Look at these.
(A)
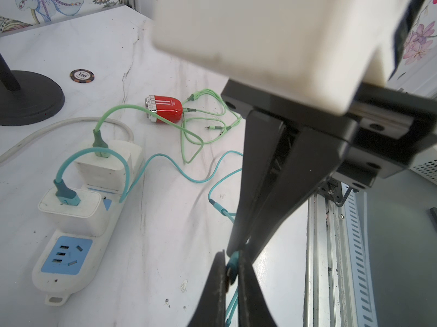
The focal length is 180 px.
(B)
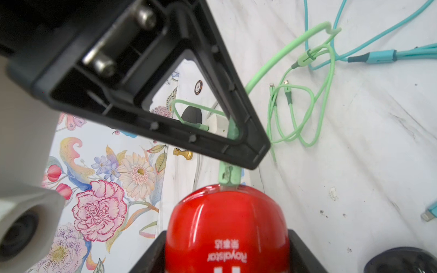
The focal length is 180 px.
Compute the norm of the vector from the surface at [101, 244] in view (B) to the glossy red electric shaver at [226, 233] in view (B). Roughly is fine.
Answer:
0.62 m
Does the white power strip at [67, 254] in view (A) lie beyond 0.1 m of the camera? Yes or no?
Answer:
yes
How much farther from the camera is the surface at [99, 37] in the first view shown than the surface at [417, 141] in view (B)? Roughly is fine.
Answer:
0.34 m
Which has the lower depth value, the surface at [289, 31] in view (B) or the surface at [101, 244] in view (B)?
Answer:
the surface at [289, 31] in view (B)
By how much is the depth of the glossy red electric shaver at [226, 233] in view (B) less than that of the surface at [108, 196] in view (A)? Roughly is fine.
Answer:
0.19 m
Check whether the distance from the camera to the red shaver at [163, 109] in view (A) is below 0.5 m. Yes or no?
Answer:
yes
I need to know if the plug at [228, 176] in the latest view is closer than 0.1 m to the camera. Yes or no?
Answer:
yes
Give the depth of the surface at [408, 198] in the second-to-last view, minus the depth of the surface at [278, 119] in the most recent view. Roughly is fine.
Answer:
0.21 m
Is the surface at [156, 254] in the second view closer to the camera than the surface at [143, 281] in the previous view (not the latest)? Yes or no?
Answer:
yes
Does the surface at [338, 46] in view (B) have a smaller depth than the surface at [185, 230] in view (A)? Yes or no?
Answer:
yes
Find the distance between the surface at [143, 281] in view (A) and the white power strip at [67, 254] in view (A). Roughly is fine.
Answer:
0.09 m
